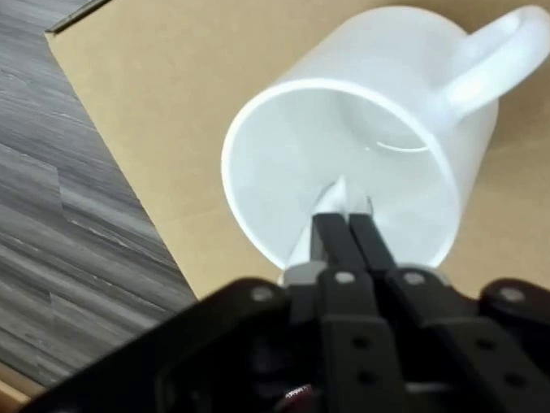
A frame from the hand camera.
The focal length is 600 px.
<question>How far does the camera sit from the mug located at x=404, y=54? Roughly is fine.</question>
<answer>Looking through the camera, the mug located at x=404, y=54 is about 18 centimetres away.</answer>
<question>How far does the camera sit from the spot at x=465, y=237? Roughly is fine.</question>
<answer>Looking through the camera, the spot at x=465, y=237 is about 28 centimetres away.</answer>
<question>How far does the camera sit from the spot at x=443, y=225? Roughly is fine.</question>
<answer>Looking through the camera, the spot at x=443, y=225 is about 19 centimetres away.</answer>
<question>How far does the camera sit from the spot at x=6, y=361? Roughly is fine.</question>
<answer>Looking through the camera, the spot at x=6, y=361 is about 291 centimetres away.</answer>
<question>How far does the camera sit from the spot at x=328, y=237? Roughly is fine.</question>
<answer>Looking through the camera, the spot at x=328, y=237 is about 15 centimetres away.</answer>
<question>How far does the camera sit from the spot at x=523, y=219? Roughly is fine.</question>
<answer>Looking through the camera, the spot at x=523, y=219 is about 26 centimetres away.</answer>
